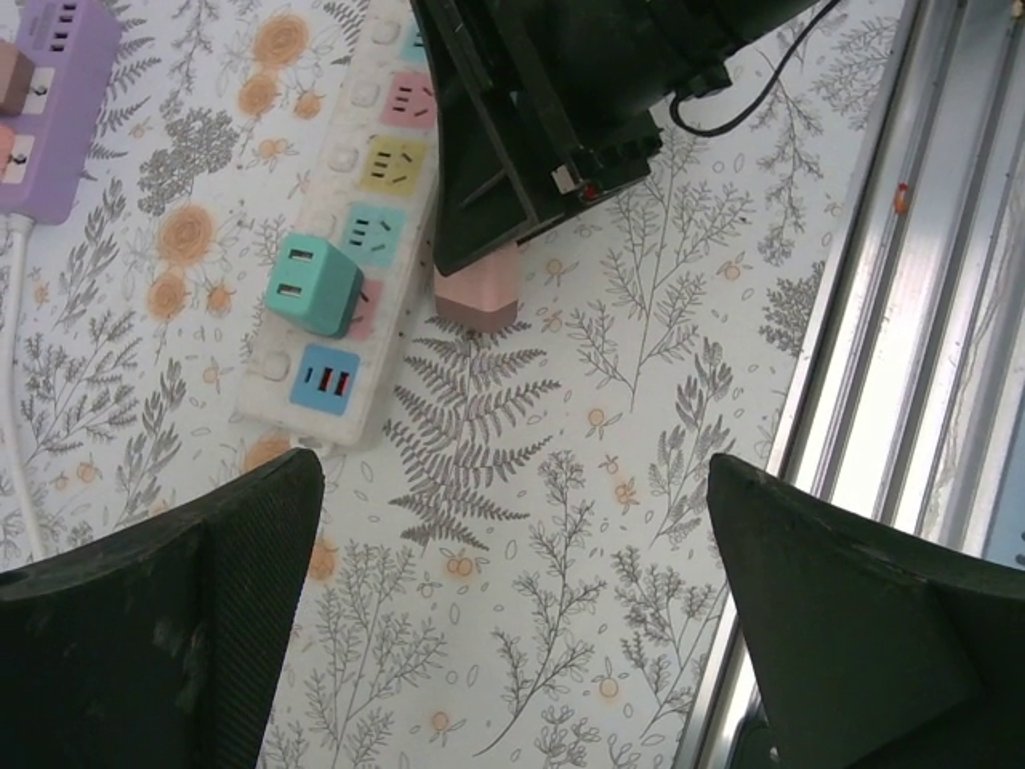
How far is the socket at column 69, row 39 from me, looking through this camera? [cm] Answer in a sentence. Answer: The camera sees the socket at column 69, row 39 at a depth of 41.8 centimeters.
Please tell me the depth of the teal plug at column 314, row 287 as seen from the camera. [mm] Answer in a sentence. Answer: From the viewpoint of this photo, the teal plug at column 314, row 287 is 298 millimeters away.
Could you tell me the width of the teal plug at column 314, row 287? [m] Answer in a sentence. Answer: Width-wise, the teal plug at column 314, row 287 comes in at 0.047 meters.
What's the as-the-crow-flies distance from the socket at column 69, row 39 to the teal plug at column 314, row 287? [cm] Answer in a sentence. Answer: Going straight from the socket at column 69, row 39 to the teal plug at column 314, row 287 covers 30.0 centimeters.
